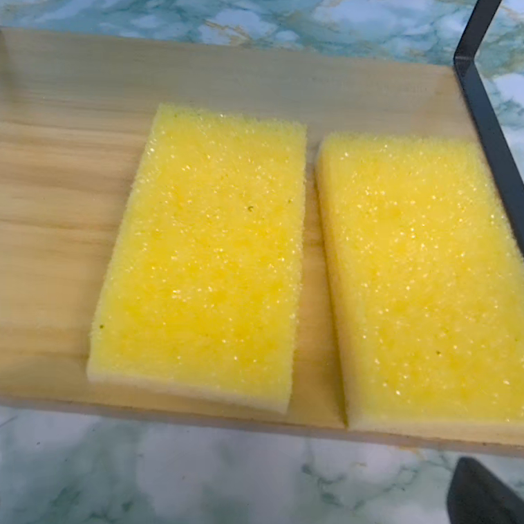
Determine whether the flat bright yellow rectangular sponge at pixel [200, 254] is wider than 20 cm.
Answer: No.
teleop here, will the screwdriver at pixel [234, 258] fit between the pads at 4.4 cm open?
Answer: I can't spot any screwdriver.
